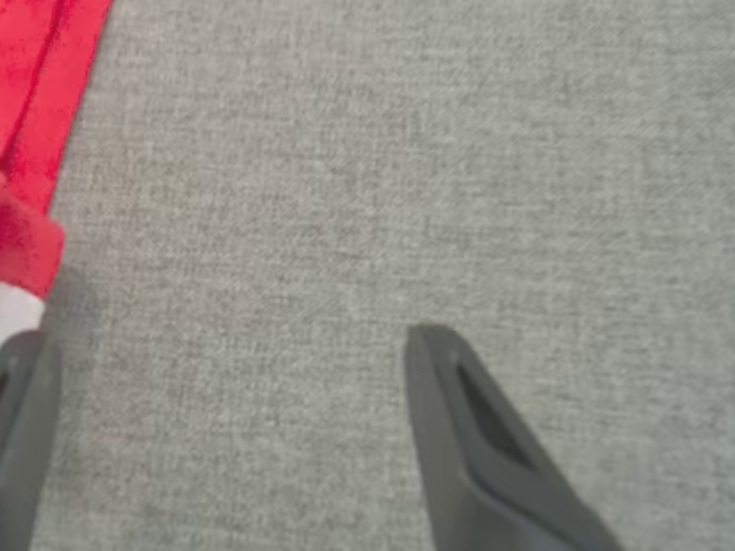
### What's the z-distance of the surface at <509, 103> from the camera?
15.8 centimeters from the camera.

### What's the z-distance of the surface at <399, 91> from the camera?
16.0 centimeters from the camera.

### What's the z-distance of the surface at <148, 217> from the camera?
14.6 centimeters from the camera.

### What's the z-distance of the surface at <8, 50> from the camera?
16.2 centimeters from the camera.

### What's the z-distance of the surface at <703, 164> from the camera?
15.2 centimeters from the camera.

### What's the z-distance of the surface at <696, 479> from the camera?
12.6 centimeters from the camera.

